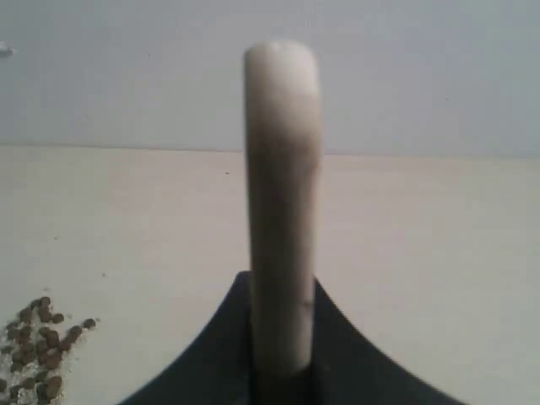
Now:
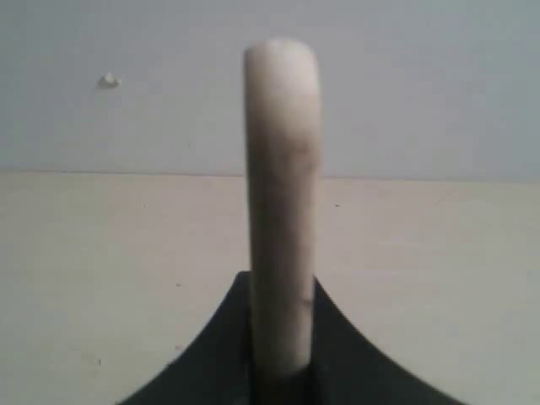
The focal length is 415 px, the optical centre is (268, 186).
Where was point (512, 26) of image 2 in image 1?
[375, 12]
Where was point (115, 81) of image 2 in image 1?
[9, 50]
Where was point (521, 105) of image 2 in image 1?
[388, 85]
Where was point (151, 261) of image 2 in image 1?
[33, 220]
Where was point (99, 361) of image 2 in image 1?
out of view
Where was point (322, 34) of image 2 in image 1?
[210, 11]
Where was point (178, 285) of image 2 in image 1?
[57, 240]
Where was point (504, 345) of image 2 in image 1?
[346, 278]
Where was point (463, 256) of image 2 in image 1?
[330, 213]
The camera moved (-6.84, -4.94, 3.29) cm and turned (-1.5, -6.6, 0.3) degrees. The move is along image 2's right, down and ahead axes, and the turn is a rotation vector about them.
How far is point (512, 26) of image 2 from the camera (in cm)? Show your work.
Match in image 1: (375, 12)
Lens distortion: small
Without the rotation = (375, 12) rotated by (1.5, 6.6, -0.3) degrees = (428, -9)
Disparity in x = 428 − 512 = -84 px
Pixels from centre = 428 − 268 = 160 px
Depth = (focal length × move right − pixels from centre × move ahead) ÷ disparity = (415 × (-6.84) − 160 × 3.29) ÷ (-84) = (-2838.6 − 526.4) ÷ (-84) = -3365 ÷ (-84) = 40.1 cm
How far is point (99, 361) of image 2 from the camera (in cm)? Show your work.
Match in image 1: out of view, so can't triangulate
Depth ≈ 31.4 cm
